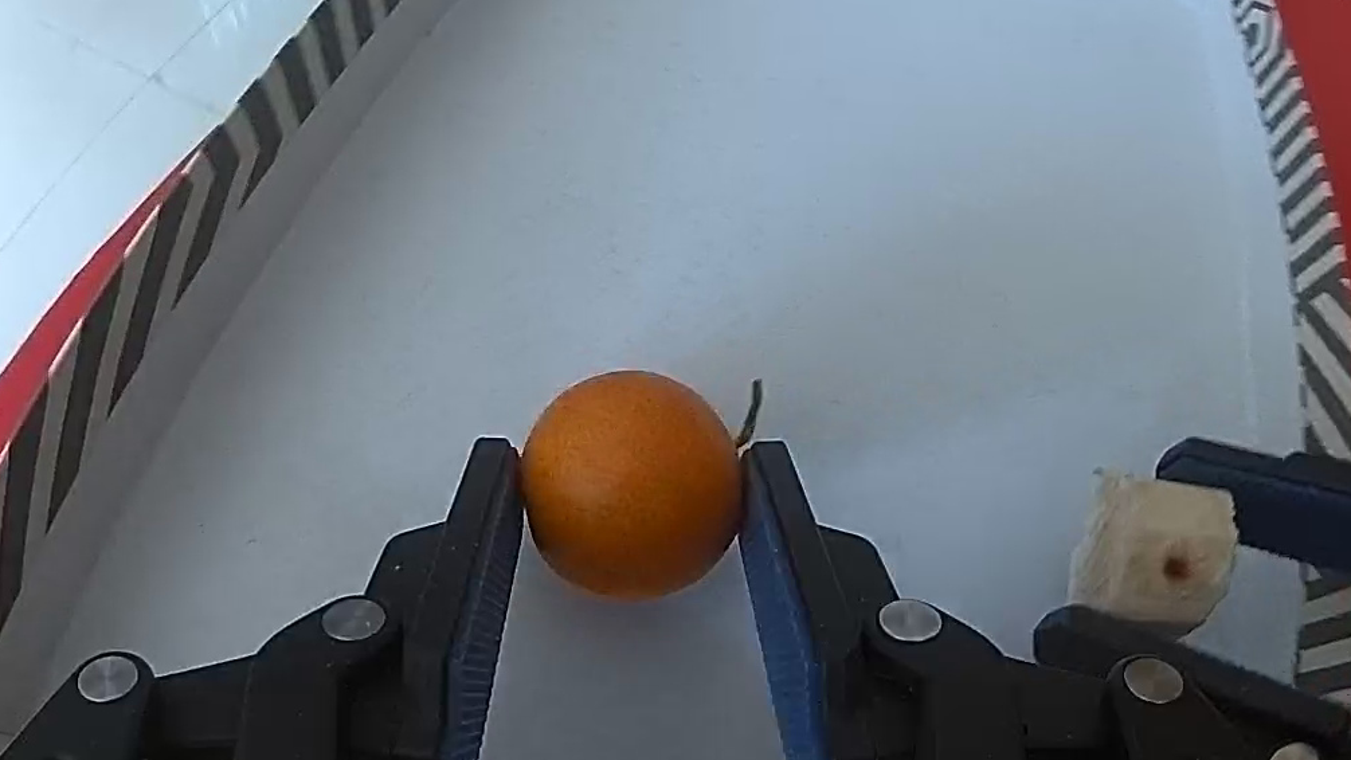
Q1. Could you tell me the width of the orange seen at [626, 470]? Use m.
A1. I'd put it at 0.029 m.

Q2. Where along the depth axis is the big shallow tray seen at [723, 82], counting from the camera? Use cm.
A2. Looks like 18.5 cm.

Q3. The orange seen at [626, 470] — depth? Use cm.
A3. Close to 10.1 cm.

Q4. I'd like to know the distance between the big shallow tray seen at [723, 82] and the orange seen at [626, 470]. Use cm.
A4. They're about 11.0 cm apart.

